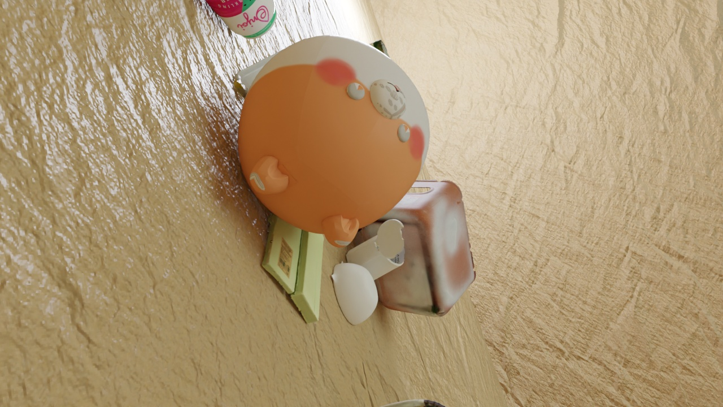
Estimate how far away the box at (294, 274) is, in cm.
77.7
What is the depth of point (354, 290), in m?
0.92
